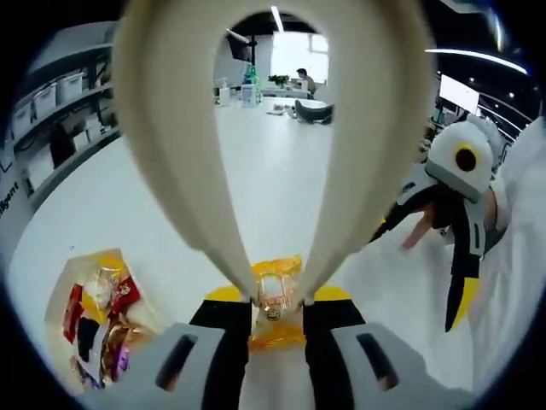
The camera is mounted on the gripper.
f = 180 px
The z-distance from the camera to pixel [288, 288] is 116 mm.
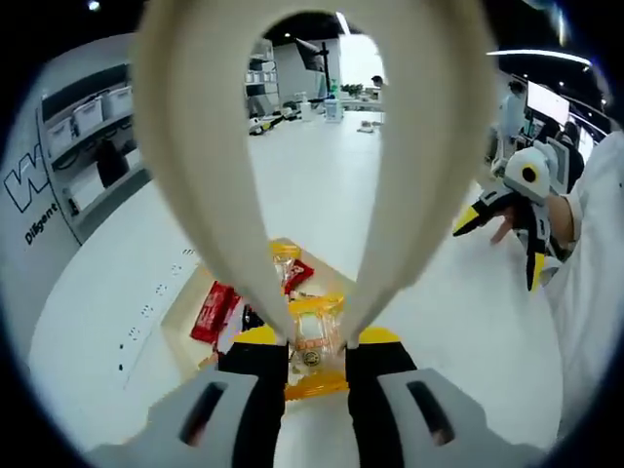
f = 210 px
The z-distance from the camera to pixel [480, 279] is 209 mm.
